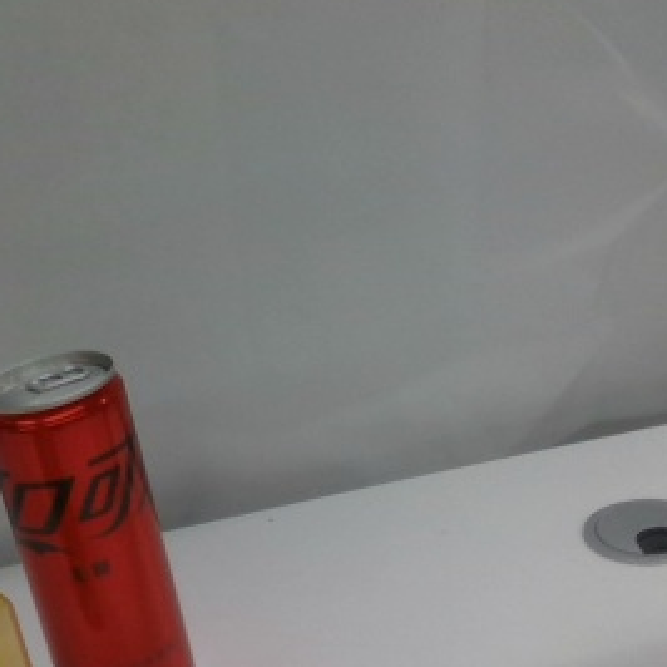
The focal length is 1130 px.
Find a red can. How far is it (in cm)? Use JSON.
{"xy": [53, 420], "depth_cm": 41.4}
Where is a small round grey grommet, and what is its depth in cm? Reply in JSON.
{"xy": [645, 532], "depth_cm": 53.2}
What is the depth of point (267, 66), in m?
0.58
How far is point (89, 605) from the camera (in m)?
0.44
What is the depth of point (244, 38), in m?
0.57
